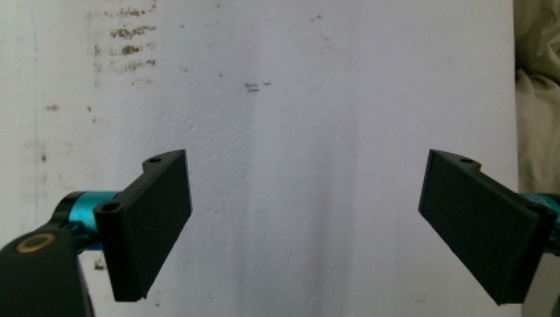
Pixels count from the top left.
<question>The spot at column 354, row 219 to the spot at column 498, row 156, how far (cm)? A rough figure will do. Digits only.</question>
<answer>10</answer>
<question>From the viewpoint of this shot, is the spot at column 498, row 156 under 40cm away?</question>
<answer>Yes</answer>
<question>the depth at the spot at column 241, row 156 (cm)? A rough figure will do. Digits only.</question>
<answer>18</answer>
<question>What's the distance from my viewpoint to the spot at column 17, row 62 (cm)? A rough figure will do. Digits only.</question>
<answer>18</answer>
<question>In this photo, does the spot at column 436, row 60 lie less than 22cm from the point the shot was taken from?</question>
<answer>Yes</answer>
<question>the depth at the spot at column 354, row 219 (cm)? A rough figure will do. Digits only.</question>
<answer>18</answer>
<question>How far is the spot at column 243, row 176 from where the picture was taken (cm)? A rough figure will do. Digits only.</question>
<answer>18</answer>
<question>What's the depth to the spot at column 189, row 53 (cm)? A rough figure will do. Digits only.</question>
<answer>18</answer>
